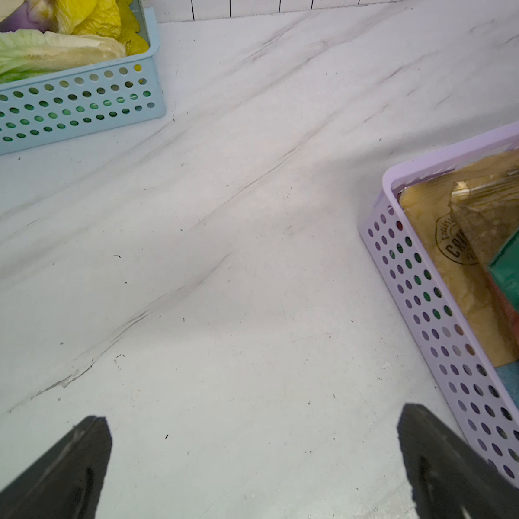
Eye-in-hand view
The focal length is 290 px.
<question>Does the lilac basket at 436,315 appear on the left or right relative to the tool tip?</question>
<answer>Right.</answer>
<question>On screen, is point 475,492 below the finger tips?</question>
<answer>Yes.</answer>
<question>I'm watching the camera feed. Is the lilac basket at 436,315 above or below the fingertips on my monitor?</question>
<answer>The lilac basket at 436,315 appears above the fingertips in the image.</answer>
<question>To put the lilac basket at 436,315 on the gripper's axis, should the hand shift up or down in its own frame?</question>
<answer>You'd move down.</answer>
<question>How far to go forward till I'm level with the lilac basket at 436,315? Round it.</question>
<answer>5 inches ahead.</answer>
